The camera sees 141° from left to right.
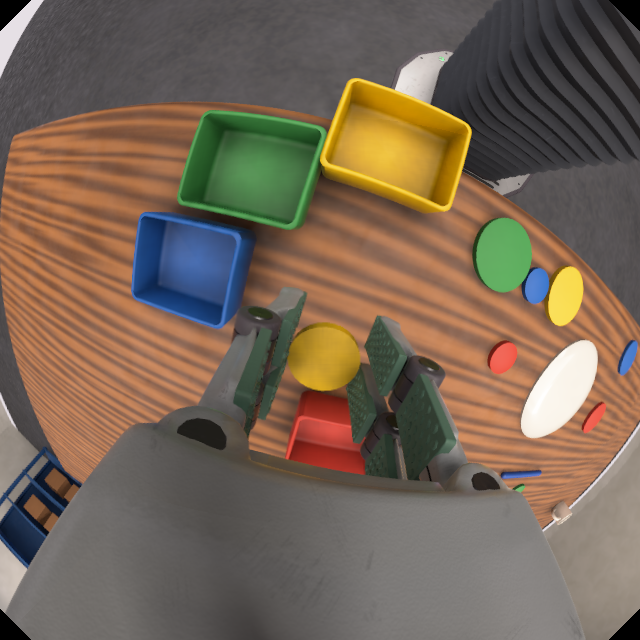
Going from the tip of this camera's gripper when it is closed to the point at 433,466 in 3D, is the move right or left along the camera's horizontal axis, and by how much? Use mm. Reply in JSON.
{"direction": "right", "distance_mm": 25}

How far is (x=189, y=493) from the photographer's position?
0.079ft

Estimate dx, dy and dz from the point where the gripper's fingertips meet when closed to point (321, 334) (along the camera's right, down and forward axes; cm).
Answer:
(-0.3, -1.2, 0.6)

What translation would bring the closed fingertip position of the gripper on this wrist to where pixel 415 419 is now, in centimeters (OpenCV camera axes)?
(2.6, 1.1, -5.4)

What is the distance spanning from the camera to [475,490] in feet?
0.12

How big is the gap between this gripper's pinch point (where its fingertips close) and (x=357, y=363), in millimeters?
21

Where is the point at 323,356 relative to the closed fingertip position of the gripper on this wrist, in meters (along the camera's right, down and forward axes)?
(-0.002, 0.000, 0.009)

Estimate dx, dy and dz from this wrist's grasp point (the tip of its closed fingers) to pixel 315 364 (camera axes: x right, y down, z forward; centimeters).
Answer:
(-0.6, 0.4, 1.0)

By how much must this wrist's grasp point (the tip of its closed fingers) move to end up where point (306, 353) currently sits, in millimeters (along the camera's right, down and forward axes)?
(-11, -2, 8)

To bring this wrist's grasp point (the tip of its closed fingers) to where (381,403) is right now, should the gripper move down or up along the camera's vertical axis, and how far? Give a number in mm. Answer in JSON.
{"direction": "down", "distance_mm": 19}

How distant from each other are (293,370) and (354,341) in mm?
38

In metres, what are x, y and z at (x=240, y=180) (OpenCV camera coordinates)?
(-0.069, -0.121, 0.195)

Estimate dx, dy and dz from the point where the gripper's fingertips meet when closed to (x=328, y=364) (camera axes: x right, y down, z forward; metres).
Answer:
(0.001, 0.004, 0.010)

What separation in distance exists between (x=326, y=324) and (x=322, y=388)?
0.04 m

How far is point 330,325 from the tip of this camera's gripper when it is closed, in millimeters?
19

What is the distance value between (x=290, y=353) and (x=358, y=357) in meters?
0.04

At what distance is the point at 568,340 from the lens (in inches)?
9.31

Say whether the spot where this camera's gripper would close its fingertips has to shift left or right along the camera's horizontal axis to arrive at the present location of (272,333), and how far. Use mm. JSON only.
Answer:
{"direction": "left", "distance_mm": 19}

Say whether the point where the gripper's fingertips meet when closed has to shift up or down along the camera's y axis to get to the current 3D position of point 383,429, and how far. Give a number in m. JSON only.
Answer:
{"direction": "down", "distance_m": 0.025}

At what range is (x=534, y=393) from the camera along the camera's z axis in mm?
257
